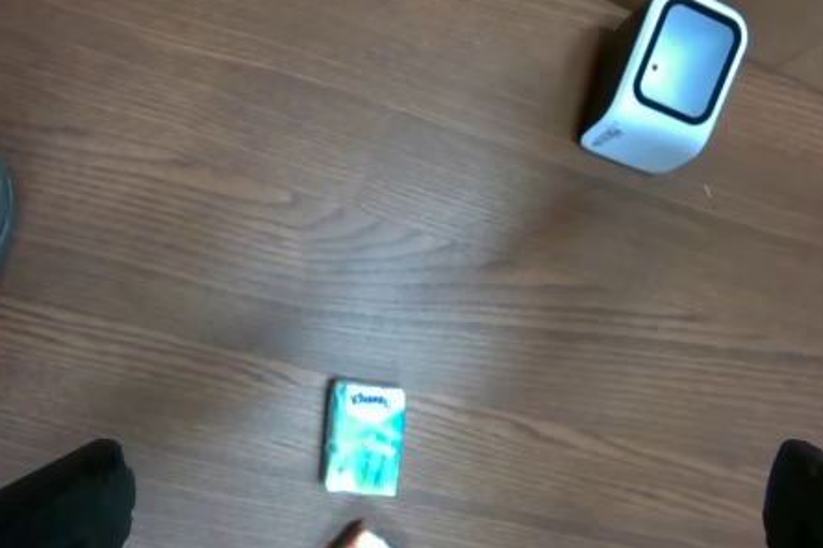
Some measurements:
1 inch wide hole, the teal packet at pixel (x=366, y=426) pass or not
nope
